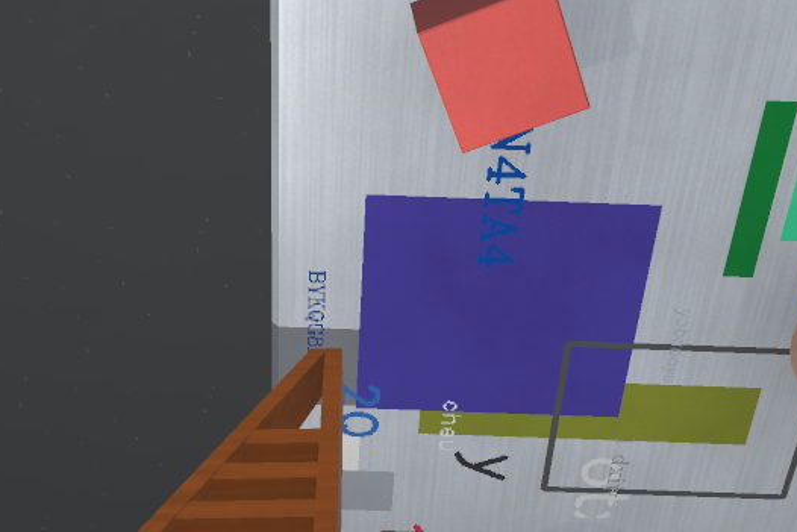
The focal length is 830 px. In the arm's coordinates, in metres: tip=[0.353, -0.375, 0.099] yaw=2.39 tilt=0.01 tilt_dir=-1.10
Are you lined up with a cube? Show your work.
Cube: pixel (500, 53)
Going straight down, the gripper lands at: (489, 80)
Gap right in the image ~ 0.002 m
Gap up in the image ~ 0.005 m
Image right, in the arm's axes = (cos(yaw), sin(yaw)) = (cos(2.39), sin(2.39)) = (-0.731, 0.683)
Image up, in the arm's axes = (-sin(yaw), cos(yaw)) = (-0.683, -0.731)
Move = gap right * image right + gap up * image up = 0.002 * (-0.731, 0.683) + 0.005 * (-0.683, -0.731) = (-0.005, -0.002) m
Target = tip + move = (0.353, -0.375) + (-0.005, -0.002) = (0.348, -0.377) m
Distance to move = sqrt((-0.005)**2 + (-0.002)**2) = 0.005 m
Lined up (within 0.02 m)? 0.005 < 0.02, so yes
